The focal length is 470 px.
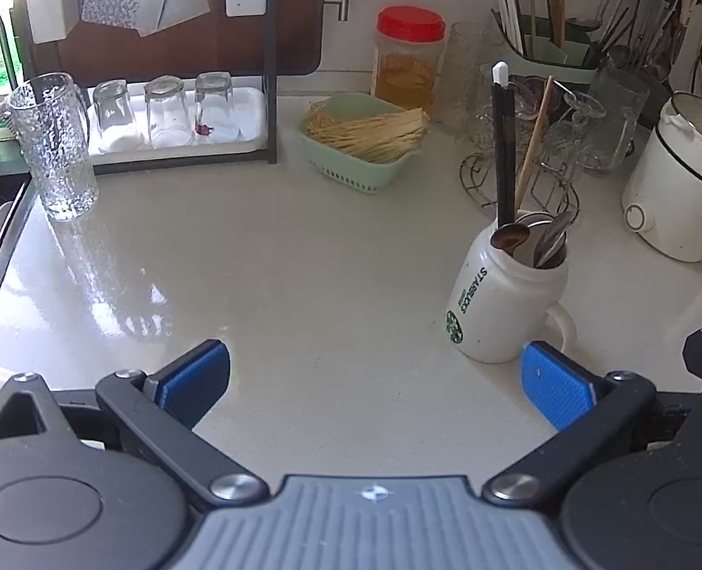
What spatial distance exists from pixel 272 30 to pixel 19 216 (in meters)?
0.39

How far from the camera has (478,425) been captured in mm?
394

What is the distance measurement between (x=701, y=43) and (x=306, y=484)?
1049 millimetres

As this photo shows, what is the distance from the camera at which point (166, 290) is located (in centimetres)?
44.9

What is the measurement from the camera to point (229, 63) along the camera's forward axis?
553 mm

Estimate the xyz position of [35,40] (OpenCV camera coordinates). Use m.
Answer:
(-0.357, -0.257, 0.387)

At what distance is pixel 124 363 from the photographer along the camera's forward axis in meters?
0.39

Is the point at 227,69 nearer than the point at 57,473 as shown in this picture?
No

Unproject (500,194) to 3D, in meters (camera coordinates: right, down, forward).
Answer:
(0.110, -0.066, 0.335)

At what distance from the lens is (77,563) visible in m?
0.04

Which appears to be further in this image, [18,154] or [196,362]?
[18,154]

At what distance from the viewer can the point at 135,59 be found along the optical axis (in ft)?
1.70

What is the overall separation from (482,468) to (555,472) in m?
0.34

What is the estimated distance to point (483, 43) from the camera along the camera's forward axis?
555mm

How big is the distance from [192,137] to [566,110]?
486 mm

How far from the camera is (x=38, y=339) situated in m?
0.39

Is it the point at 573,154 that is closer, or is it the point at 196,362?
the point at 196,362

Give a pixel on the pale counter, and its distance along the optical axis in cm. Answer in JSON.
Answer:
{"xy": [283, 249], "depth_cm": 49.7}
